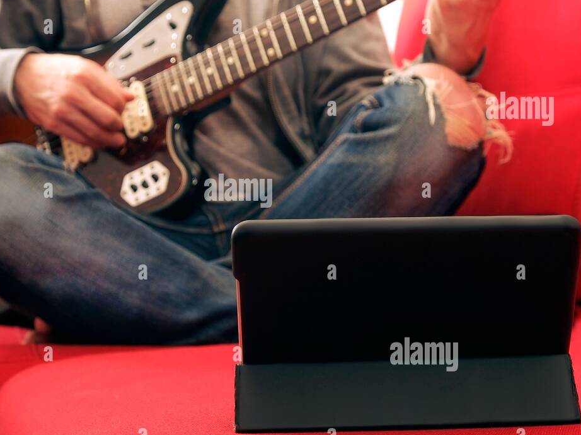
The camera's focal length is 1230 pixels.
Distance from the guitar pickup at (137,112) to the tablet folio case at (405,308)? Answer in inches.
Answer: 29.2 inches
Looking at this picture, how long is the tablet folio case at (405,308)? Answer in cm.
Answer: 27.1 centimeters
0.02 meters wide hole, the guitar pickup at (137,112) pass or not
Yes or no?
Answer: No
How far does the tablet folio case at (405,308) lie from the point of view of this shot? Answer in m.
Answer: 0.998 meters
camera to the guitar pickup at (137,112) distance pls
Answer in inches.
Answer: 65.1 inches
